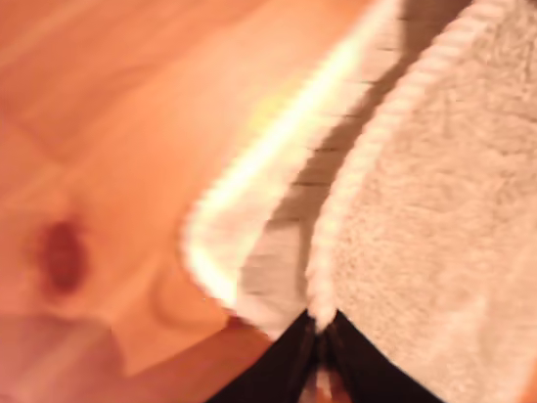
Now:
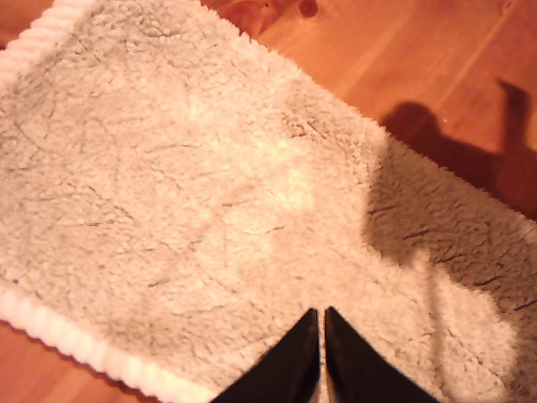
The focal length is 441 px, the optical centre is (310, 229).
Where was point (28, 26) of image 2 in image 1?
out of view
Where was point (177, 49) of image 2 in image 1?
out of view
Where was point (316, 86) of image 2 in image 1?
out of view
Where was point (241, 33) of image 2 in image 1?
out of view
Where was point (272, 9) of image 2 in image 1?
out of view
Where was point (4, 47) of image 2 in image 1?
out of view
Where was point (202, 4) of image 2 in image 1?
out of view
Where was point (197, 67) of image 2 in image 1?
out of view
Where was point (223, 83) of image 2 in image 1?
out of view
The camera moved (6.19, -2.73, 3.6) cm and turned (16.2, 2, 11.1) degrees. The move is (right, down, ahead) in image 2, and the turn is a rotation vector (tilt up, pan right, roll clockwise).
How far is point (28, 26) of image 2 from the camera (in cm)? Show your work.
Same point in image 1: out of view, so can't triangulate
Estimated depth ≈ 19.9 cm
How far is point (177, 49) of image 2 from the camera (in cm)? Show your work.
Same point in image 1: out of view, so can't triangulate
Estimated depth ≈ 21.3 cm
